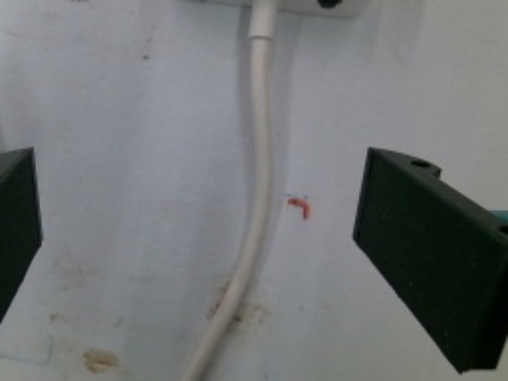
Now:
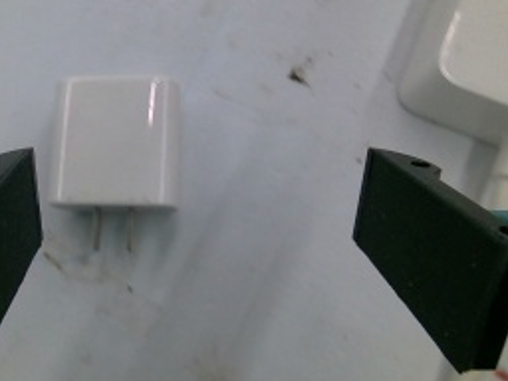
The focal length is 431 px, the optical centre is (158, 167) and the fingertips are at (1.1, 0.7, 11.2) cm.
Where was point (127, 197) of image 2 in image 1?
out of view
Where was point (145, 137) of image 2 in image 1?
out of view
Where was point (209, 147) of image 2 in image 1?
[16, 85]
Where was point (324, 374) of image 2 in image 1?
[157, 243]
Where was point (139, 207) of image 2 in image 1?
out of view
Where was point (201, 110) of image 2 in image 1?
out of view
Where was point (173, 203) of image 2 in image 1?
out of view
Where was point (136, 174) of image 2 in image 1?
out of view
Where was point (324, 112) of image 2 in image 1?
[106, 21]
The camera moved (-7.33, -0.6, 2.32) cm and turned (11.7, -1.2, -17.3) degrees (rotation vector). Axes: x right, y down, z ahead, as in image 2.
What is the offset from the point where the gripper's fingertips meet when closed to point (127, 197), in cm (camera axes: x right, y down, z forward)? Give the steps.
Same point in image 1: out of view, so can't triangulate
Depth ≈ 15.4 cm
Right of the camera = (x - centre x) · depth / focal length = (127 - 158) · 15.4 / 431 = -1.1 cm
Down from the camera = (y - centre y) · depth / focal length = (197 - 167) · 15.4 / 431 = 1.1 cm
Offset = (right, down, depth) - fingertips = (-1.1, 1.1, 15.4) - (1.1, 0.7, 11.2) = (-2.2, 0.4, 4.2) cm
If I closed now, would that point be between the fingertips? no
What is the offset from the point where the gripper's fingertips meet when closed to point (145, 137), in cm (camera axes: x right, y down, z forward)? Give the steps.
Same point in image 1: out of view, so can't triangulate
Depth ≈ 15.8 cm
Right of the camera = (x - centre x) · depth / focal length = (145 - 158) · 15.8 / 431 = -0.5 cm
Down from the camera = (y - centre y) · depth / focal length = (137 - 167) · 15.8 / 431 = -1.1 cm
Offset = (right, down, depth) - fingertips = (-0.5, -1.1, 15.8) - (1.1, 0.7, 11.2) = (-1.6, -1.8, 4.6) cm
If I closed now, would that point be between the fingertips? no
